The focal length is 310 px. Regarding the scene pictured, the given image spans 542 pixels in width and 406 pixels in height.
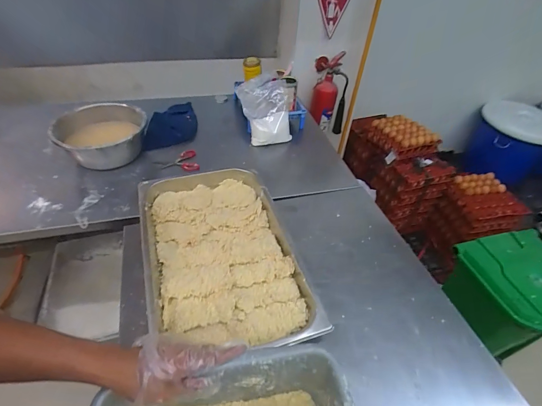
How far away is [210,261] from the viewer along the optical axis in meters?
0.721

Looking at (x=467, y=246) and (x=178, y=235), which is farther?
(x=467, y=246)

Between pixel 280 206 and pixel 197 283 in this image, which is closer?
pixel 197 283

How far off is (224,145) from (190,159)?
0.692 feet

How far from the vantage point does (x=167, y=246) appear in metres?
0.758

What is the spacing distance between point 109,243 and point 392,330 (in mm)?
1446

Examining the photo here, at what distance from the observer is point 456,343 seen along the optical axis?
64.2 centimetres

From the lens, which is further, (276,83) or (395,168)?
(395,168)

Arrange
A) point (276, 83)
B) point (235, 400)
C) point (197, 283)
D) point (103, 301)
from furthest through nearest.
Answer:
point (103, 301) > point (276, 83) > point (197, 283) > point (235, 400)

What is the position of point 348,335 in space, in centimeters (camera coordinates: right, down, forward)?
(15.8, 26.9, 63.9)

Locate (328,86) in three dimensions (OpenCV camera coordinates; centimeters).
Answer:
(27.7, -55.9, 150.7)

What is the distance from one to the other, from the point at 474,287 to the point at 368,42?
123.3 centimetres

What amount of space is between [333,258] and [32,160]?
1.011 m

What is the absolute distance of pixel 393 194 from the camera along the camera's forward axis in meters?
1.664

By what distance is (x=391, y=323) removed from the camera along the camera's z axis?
661mm

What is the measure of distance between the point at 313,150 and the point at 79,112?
0.835 m

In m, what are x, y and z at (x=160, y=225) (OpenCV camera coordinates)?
(-0.280, 0.058, 0.796)

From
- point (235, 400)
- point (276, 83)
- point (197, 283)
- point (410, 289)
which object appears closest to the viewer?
point (235, 400)

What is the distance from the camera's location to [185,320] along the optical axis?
1.926 feet

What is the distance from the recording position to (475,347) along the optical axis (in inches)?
25.13

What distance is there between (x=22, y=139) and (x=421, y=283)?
1317 mm

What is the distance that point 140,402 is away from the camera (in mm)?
395

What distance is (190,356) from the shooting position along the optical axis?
1.383 feet
